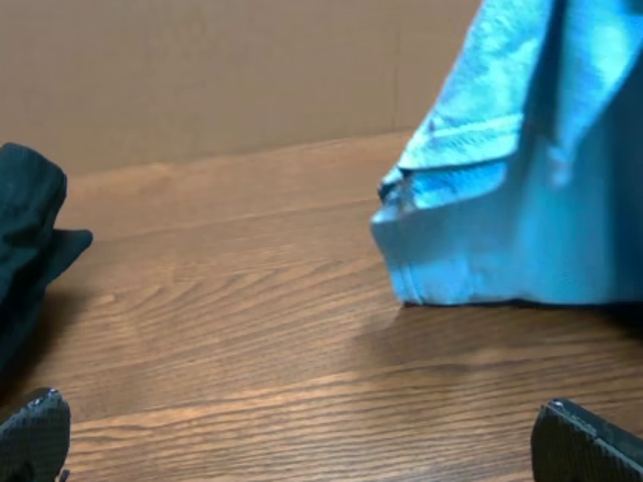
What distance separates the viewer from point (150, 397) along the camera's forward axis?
0.991 ft

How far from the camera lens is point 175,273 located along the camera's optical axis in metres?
0.409

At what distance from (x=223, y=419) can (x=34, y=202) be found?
172mm

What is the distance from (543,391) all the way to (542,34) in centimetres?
20.0

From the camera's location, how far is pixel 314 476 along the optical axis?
25.6cm

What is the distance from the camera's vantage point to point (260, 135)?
606 millimetres

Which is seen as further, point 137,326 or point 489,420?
point 137,326

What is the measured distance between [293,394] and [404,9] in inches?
18.00

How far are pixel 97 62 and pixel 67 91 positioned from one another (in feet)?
0.158

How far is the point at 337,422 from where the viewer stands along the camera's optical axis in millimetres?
282

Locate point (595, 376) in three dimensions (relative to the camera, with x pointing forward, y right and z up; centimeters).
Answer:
(30.1, 16.5, -8.2)

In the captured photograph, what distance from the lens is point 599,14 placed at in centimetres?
19.9

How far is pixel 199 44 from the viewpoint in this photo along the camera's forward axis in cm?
53.6

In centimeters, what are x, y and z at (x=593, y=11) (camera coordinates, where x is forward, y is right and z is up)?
(19.9, 10.9, 9.2)

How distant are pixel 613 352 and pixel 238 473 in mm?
241

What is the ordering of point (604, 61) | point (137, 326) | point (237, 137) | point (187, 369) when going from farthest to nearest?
point (237, 137), point (137, 326), point (187, 369), point (604, 61)

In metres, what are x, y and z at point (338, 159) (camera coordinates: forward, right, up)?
(0.574, 0.019, 0.094)

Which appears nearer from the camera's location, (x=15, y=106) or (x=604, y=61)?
(x=604, y=61)

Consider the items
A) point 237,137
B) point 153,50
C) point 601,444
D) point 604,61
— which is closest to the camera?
point 601,444

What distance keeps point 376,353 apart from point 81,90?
1.442 feet

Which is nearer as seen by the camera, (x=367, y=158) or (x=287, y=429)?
(x=287, y=429)

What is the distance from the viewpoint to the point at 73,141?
0.562 metres

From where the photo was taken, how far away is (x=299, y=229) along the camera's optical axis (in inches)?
17.96
